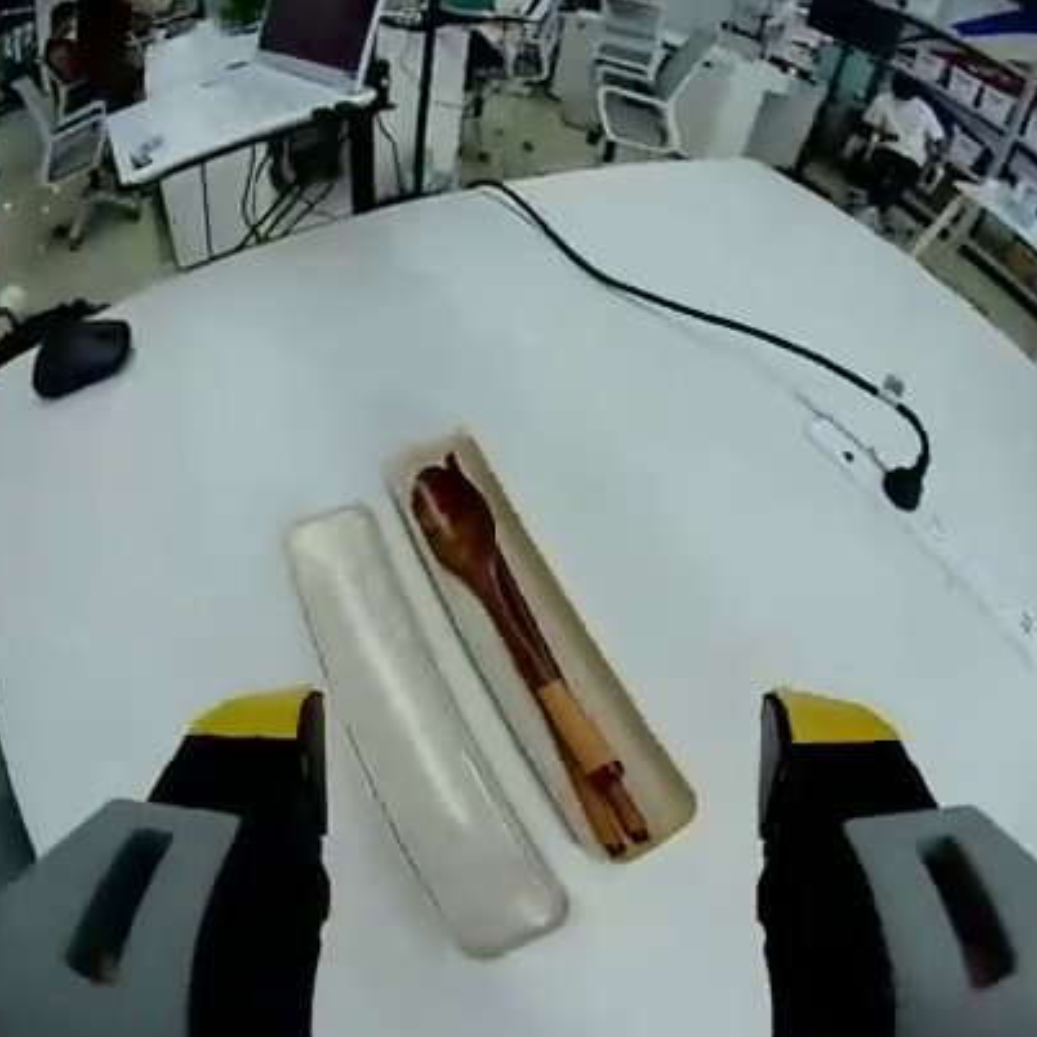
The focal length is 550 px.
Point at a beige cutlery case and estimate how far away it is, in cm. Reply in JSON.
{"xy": [641, 764], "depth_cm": 20.5}
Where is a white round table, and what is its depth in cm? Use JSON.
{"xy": [710, 450], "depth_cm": 35.3}
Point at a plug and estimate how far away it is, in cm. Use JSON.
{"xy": [906, 478], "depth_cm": 33.9}
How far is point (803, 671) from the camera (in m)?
0.257
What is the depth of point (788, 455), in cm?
36.1
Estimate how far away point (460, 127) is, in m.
1.834
